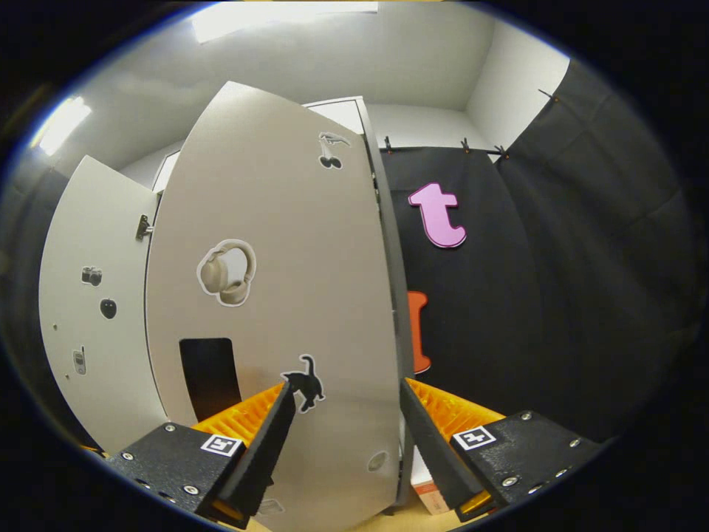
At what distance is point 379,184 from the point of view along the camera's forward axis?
336mm

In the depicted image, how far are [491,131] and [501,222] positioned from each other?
1.36 meters

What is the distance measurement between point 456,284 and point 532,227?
422 mm

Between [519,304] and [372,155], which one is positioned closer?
[372,155]

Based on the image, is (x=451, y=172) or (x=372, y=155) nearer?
(x=372, y=155)

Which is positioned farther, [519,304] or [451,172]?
[451,172]

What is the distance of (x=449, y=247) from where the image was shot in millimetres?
776

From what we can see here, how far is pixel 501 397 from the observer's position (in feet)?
1.90

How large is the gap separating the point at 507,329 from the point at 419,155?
2.880 feet

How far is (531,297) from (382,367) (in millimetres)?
727

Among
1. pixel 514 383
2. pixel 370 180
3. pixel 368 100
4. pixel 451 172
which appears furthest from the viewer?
pixel 368 100

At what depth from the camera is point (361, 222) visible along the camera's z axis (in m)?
0.29

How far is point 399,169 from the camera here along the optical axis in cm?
90.6

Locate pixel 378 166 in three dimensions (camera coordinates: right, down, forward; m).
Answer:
(0.040, -0.179, 0.345)

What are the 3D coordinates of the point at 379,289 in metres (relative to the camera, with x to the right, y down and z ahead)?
(0.031, 0.031, 0.280)

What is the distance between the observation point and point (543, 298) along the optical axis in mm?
643

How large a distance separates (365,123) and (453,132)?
5.615ft

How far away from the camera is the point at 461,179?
870 mm

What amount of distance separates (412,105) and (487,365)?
2399mm

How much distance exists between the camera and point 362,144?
0.35 metres

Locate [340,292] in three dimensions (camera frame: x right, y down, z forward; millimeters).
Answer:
(-15, 31, 241)

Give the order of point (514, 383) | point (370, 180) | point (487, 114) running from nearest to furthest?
point (370, 180)
point (514, 383)
point (487, 114)

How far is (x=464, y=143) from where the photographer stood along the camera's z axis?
0.95 meters
